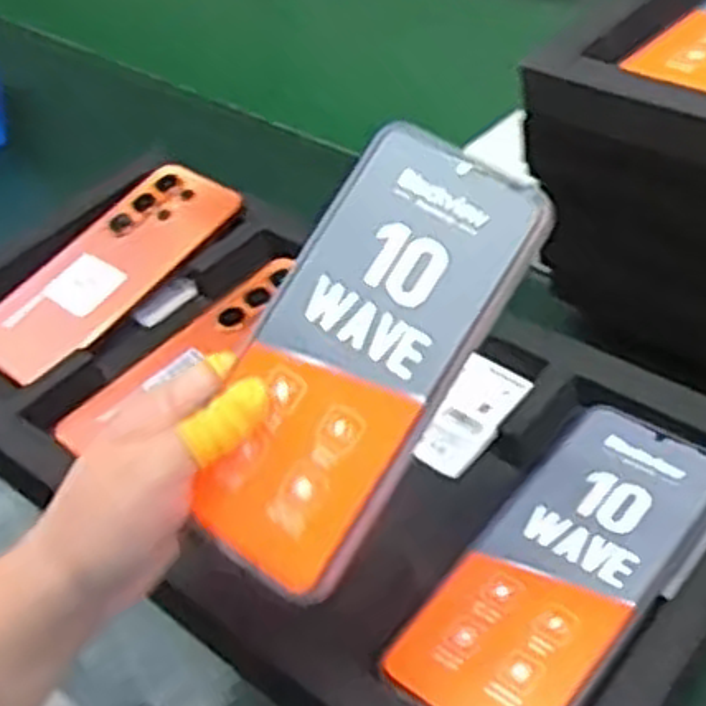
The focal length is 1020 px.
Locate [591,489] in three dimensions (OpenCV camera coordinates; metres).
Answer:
(0.110, 0.063, 0.465)

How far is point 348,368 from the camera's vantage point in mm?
386

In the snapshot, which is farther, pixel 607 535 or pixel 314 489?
pixel 607 535

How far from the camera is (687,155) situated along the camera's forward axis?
403 mm

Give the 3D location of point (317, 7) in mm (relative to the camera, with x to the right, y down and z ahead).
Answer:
(-42, -414, 1220)

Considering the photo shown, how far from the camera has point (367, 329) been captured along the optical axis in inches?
15.26

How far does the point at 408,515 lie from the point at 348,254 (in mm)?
151

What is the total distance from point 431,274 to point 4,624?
0.20 m

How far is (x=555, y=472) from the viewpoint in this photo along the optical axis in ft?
1.56

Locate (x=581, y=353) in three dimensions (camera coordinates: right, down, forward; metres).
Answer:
(0.117, 0.000, 0.515)

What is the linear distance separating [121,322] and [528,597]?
11.79 inches

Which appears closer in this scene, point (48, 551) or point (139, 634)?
point (48, 551)

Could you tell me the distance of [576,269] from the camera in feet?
1.73

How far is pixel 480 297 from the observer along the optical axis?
0.38m

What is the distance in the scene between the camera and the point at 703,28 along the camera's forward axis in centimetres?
45.7

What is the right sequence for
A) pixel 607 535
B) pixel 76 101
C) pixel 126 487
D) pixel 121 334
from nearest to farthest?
pixel 126 487
pixel 607 535
pixel 121 334
pixel 76 101

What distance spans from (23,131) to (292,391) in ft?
1.91

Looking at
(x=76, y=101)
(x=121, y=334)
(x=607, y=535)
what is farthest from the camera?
(x=76, y=101)

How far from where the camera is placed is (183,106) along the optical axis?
819 millimetres

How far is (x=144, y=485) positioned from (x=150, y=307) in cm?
26.9

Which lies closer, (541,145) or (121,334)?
(541,145)

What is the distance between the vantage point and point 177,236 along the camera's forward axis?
2.105 feet

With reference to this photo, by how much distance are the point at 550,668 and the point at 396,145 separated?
0.710 feet
